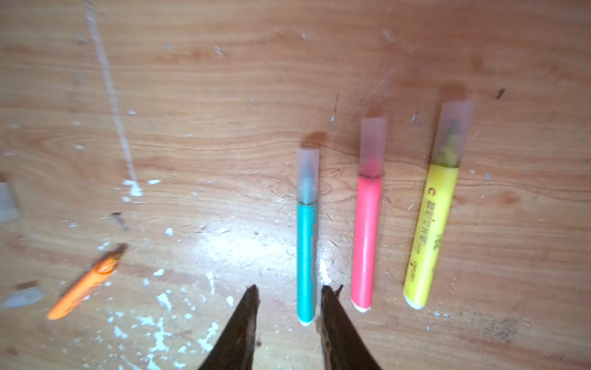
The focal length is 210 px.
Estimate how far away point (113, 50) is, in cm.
15.2
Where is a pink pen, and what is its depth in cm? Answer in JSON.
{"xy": [372, 144], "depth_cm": 12.9}
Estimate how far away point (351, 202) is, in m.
0.152
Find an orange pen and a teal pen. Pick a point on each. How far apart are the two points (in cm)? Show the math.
Orange pen: pixel (99, 273), depth ≈ 19.0 cm
Teal pen: pixel (308, 156), depth ≈ 13.7 cm
Gap across the image ≈ 21.0 cm
Depth gap = 19.0 - 13.7 = 5.3 cm
Distance = √(gap across the image² + depth gap²) = √(21.0² + 5.3²) = 21.7 cm
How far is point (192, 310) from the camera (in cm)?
20.1
